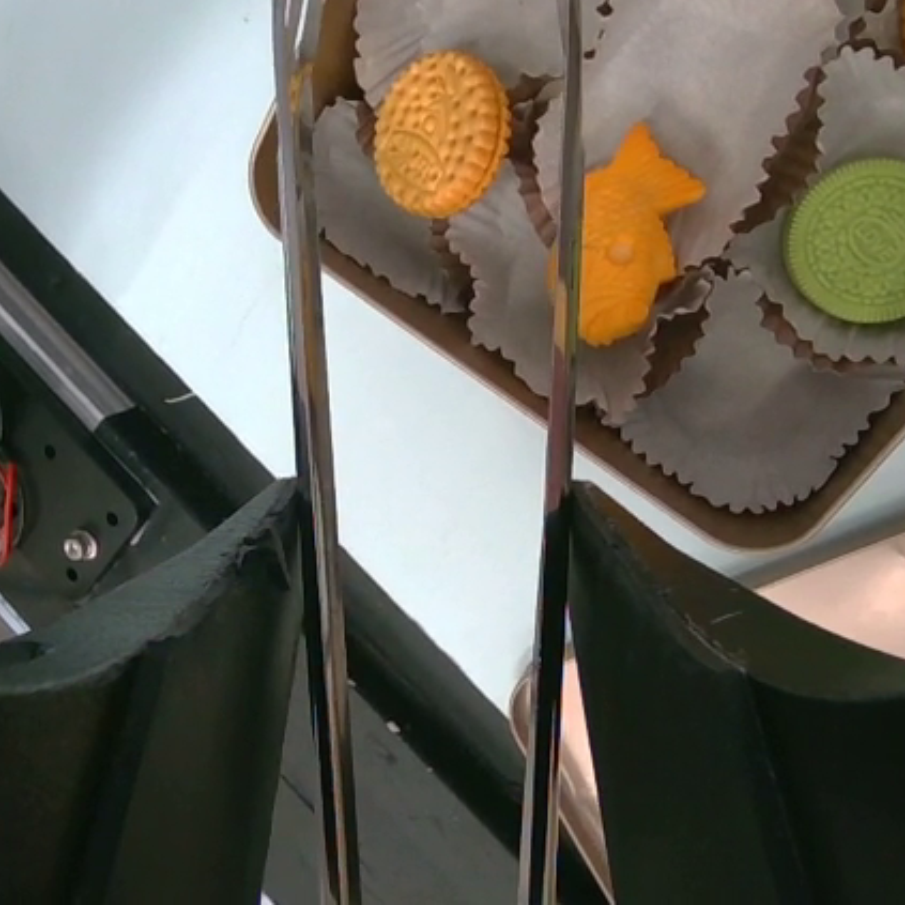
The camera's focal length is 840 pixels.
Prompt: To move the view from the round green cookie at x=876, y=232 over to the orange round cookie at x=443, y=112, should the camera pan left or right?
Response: left

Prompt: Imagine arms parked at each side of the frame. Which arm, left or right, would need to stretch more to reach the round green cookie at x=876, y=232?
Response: left

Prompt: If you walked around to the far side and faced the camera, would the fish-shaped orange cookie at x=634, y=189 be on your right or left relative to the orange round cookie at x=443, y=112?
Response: left

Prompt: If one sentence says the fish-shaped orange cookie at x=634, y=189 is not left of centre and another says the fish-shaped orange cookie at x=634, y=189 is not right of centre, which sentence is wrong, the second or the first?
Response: the second

